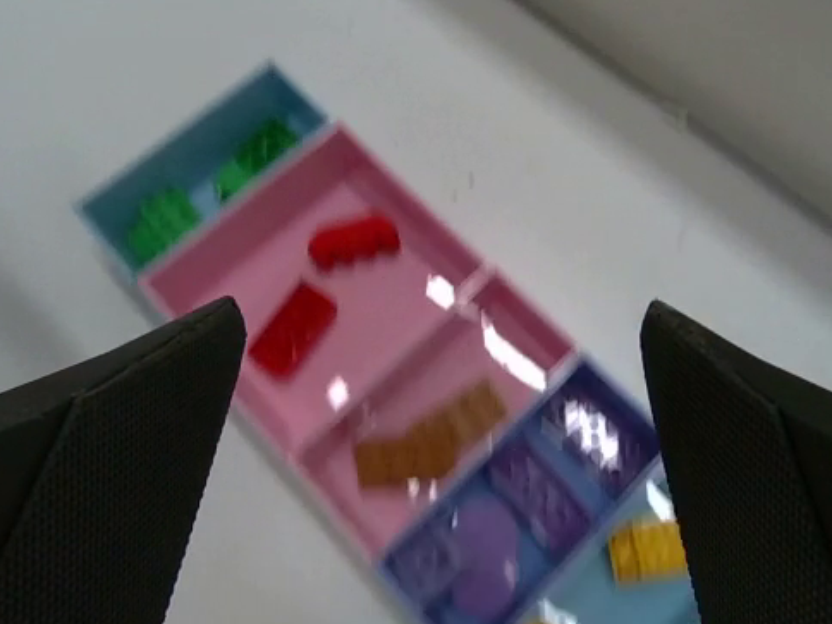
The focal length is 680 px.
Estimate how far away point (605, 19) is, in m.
0.539
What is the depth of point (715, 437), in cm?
10.3
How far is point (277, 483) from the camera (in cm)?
44.2
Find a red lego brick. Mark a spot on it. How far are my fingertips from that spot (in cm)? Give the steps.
Where the fingertips would meet: at (439, 315), depth ≈ 14.9 cm
Red lego brick: at (298, 325), depth ≈ 45.7 cm
Forward = object depth - fingertip depth = 45.7 - 14.9 = 30.8 cm
Right of the fingertips ≈ -10.9 cm
Down from the fingertips ≈ 4.1 cm
Straight-line distance = √(forward² + right² + down²) = √(30.8² + (-10.9)² + 4.1²) = 32.9 cm
